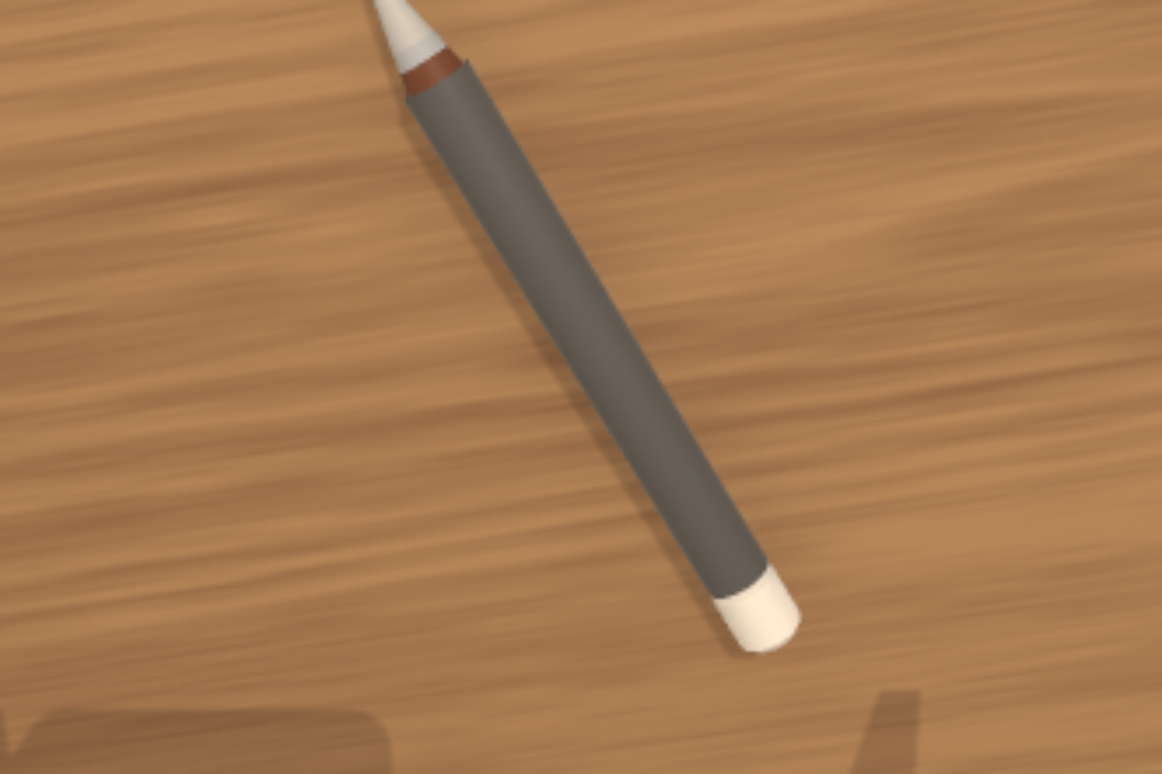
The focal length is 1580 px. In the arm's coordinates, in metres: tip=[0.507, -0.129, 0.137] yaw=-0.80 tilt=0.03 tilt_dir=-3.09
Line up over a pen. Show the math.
Pen: pixel (586, 323)
Where the gripper would land: (580, 382)
Gap right in the picture ≈ 0.001 m
Gap up in the picture ≈ 0.010 m
Picture right, in the arm's axes = (cos(yaw), sin(yaw)) = (cos(-0.80), sin(-0.80)) = (0.697, -0.717)
Picture up, in the arm's axes = (-sin(yaw), cos(yaw)) = (0.717, 0.697)
Move = gap right · picture right + gap up · picture up = 0.001 · (0.697, -0.717) + 0.010 · (0.717, 0.697) = (0.008, 0.006) m
Goal = tip + move = (0.507, -0.129) + (0.008, 0.006) = (0.515, -0.123) m
Length of the move = √(0.008² + 0.006²) = 0.010 m
Already lined up (within 0.02 m)? 0.010 < 0.02, so yes
